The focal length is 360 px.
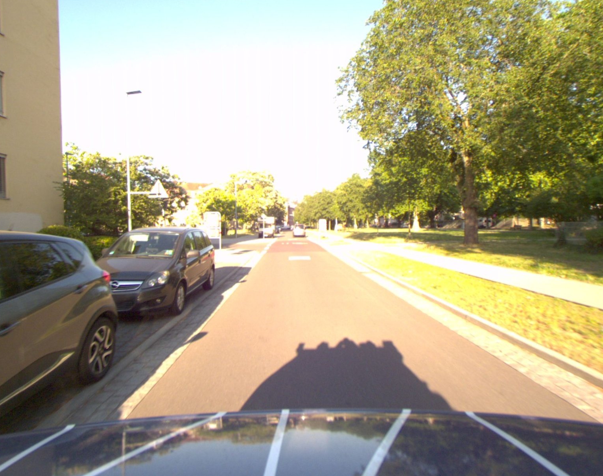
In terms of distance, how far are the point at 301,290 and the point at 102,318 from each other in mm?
6267

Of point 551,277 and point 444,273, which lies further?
point 444,273

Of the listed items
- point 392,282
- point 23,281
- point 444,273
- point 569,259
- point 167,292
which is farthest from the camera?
point 569,259

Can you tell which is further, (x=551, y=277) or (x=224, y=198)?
(x=224, y=198)

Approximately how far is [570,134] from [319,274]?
10.9 metres

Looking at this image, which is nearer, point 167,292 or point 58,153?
point 167,292

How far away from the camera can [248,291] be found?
31.4 feet

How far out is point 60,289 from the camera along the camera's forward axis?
328 centimetres

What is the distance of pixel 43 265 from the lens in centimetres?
316

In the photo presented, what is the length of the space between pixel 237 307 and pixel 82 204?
10.1 m

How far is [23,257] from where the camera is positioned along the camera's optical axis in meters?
3.00

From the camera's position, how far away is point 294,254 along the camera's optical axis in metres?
20.8

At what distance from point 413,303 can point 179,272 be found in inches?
200

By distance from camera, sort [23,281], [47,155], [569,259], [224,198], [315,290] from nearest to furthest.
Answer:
[23,281]
[315,290]
[569,259]
[47,155]
[224,198]

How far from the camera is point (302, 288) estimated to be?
982cm

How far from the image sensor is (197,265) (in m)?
7.77

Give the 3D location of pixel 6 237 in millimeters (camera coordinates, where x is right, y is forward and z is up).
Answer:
(-9923, 11545, 27)

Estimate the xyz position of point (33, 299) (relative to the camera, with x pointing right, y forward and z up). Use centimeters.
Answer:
(-223, 287, -51)

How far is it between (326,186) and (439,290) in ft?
227

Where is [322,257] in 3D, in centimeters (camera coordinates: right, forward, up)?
(105, 1923, -102)

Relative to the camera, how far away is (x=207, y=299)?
852cm

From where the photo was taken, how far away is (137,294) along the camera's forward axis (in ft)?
18.5

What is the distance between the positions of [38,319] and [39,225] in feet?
42.5
